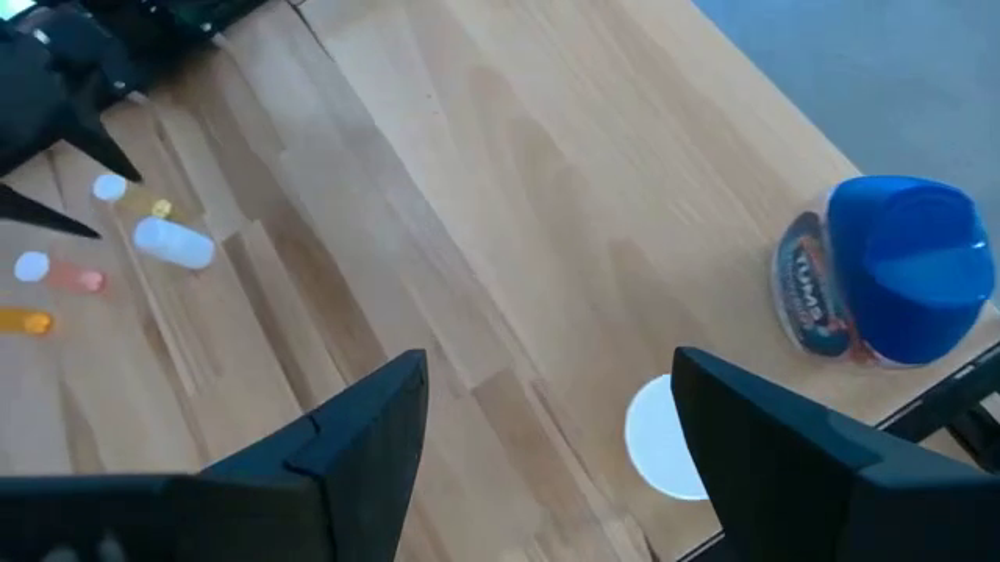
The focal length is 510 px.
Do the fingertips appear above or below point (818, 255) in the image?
below

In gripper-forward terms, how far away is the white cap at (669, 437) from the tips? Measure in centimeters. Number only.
5.8

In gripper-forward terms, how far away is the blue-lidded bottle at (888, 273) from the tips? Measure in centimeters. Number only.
6.0

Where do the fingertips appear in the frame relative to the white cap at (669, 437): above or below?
above

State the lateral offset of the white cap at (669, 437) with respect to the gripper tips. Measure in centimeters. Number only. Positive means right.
4.8

